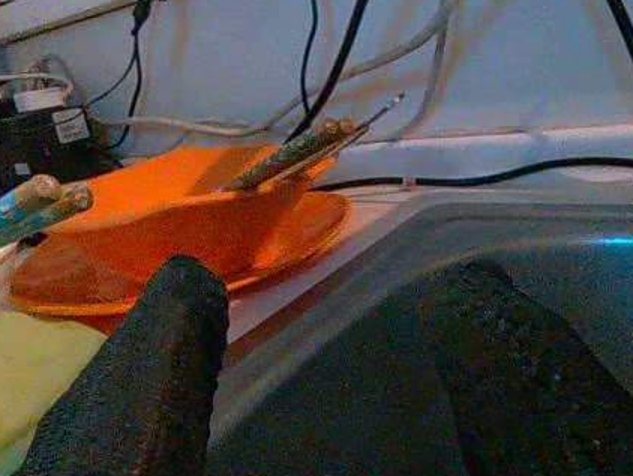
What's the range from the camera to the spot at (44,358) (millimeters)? 243 mm
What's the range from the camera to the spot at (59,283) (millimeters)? 338 mm
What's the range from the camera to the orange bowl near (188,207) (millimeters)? 265 mm
